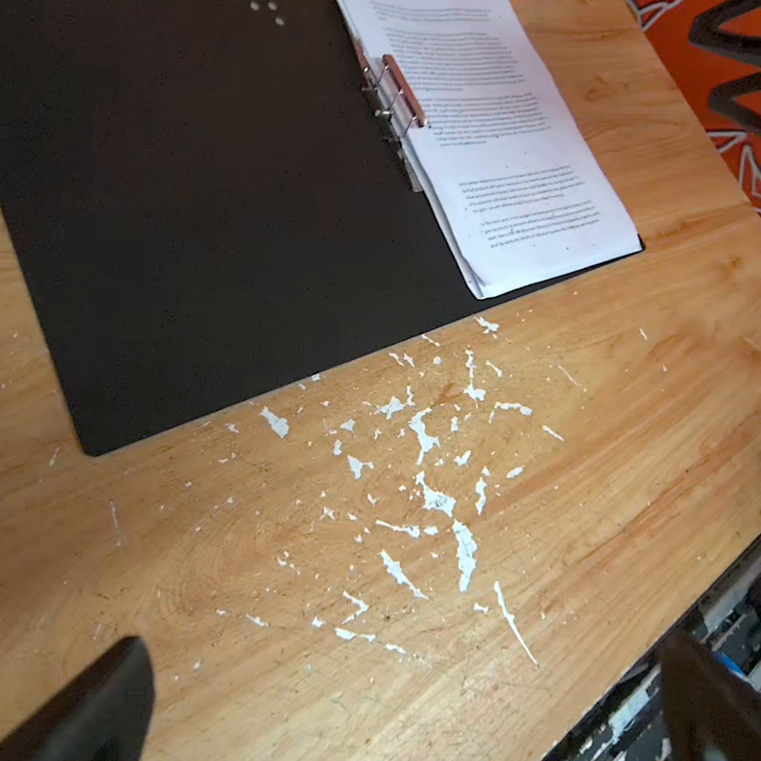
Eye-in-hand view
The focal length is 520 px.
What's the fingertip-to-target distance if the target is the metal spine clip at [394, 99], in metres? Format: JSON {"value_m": 0.410}
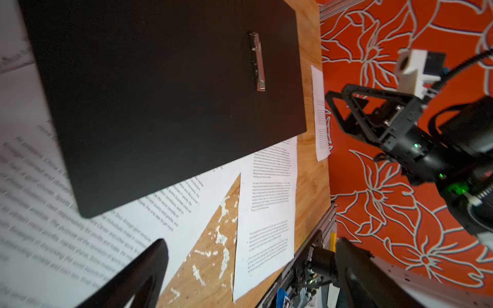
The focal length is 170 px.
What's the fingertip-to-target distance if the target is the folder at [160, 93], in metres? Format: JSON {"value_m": 0.173}
